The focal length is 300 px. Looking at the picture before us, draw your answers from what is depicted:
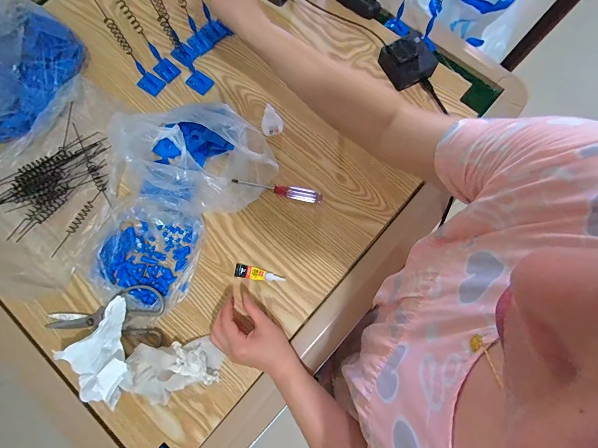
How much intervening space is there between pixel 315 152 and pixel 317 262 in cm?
19.1

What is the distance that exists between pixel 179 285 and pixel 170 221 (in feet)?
0.34

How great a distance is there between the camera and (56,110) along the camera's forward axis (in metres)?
0.52

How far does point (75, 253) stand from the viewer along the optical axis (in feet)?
1.61

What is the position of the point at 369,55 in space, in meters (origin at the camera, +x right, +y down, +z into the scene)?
(0.132, -0.314, 0.555)

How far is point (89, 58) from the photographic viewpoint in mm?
572

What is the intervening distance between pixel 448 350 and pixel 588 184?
0.16m

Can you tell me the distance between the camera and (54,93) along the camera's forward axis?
1.705ft

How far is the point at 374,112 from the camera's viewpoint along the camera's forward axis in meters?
0.39

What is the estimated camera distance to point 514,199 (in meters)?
0.25

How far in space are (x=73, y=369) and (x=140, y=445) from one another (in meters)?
0.15

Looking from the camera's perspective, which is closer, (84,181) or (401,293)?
(401,293)

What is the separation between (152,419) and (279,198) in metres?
0.38

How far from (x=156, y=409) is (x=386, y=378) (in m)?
0.34

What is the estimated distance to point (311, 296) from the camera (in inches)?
18.23

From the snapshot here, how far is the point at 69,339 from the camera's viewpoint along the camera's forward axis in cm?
45.7

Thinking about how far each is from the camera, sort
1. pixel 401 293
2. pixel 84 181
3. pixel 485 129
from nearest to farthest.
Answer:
pixel 485 129 → pixel 401 293 → pixel 84 181

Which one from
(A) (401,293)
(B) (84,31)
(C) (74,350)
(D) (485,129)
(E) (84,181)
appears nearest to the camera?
(D) (485,129)

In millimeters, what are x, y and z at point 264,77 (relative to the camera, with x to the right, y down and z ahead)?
(-64, -274, 557)

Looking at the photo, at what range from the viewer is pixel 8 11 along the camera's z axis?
47.9 centimetres

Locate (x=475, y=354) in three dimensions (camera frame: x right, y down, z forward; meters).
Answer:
(0.139, 0.103, 0.235)

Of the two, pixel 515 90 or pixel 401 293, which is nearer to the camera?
pixel 401 293

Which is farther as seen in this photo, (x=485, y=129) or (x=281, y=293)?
(x=281, y=293)
